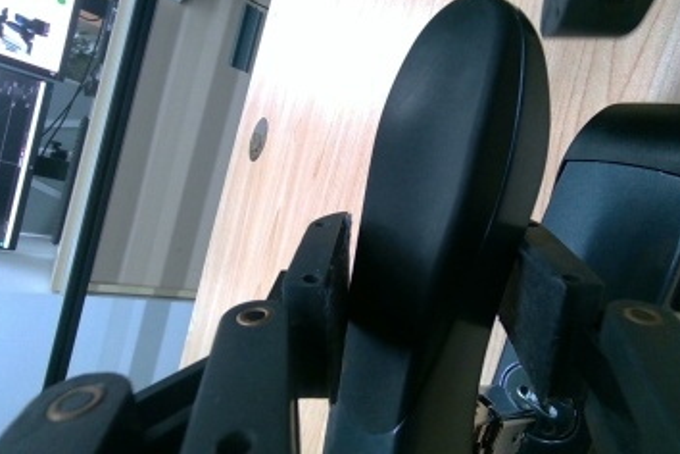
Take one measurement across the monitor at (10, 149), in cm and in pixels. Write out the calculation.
Real size ≈ 59.3 cm
Opposite edges: (10, 72), (10, 247)
Size in pixels = 247 − 72 = 175 px
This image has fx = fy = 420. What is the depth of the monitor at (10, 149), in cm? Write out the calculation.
Depth = focal length × real size / size in pixels = 420 × 59.3 / 175 = 142.3 cm
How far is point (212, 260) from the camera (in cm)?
51.2
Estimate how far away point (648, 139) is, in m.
0.13
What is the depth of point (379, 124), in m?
0.08
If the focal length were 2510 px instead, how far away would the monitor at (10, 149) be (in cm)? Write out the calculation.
Depth = focal length × real size / size in pixels = 2510 × 59.3 / 175 = 850.5 cm
